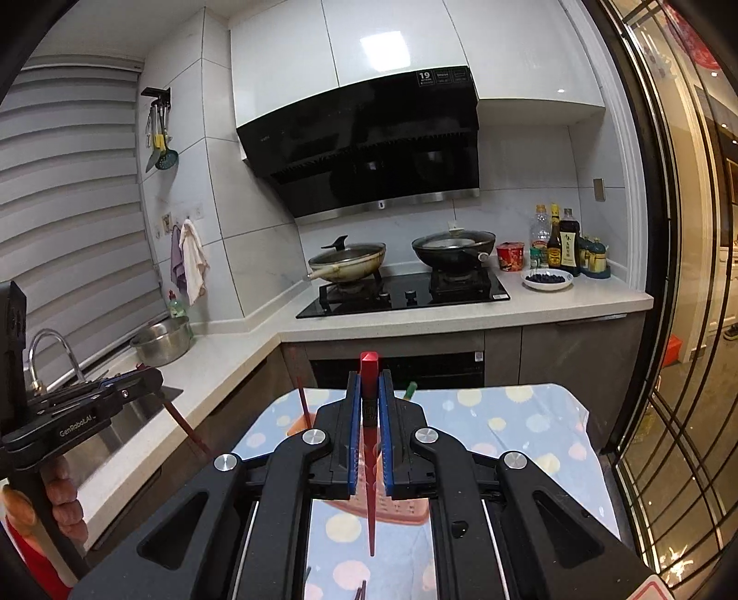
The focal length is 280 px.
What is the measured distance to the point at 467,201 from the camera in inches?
47.19

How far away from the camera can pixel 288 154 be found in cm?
96.2

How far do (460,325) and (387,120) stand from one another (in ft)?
2.40

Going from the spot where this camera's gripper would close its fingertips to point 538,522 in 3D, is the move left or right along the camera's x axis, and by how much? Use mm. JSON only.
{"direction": "right", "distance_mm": 37}

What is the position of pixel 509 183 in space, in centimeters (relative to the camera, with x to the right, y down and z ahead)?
(64.3, -58.6, 111.9)

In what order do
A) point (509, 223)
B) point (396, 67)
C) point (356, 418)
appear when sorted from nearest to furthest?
point (356, 418) → point (396, 67) → point (509, 223)

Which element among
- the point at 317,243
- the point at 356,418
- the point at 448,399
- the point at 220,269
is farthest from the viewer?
the point at 317,243

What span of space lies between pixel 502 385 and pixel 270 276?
3.304 feet

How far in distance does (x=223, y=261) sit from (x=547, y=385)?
1057mm

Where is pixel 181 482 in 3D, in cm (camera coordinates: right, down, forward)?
(-45.1, 41.1, 47.8)

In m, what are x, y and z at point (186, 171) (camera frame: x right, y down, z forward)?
(-0.700, -0.528, 0.823)

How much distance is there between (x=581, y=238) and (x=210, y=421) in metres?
1.46

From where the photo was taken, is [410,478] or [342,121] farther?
[342,121]

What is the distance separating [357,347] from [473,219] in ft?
2.65

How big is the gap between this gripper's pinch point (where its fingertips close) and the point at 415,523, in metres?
0.33

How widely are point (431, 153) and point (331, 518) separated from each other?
1190 millimetres

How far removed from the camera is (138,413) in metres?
0.58

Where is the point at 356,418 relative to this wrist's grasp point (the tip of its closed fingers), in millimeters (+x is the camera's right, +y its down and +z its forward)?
(-6, 0, -37)

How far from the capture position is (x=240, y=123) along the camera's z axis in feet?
2.92

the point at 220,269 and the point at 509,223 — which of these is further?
the point at 509,223

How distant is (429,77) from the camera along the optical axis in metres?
0.69

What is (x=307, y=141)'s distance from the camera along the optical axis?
0.92m

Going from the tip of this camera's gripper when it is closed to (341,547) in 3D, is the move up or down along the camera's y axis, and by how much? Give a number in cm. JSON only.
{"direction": "down", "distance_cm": 29.1}

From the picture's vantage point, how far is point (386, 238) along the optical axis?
4.444 feet

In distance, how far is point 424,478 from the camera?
0.07 metres

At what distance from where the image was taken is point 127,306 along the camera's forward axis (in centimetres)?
86.3

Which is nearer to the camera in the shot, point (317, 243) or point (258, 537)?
point (258, 537)
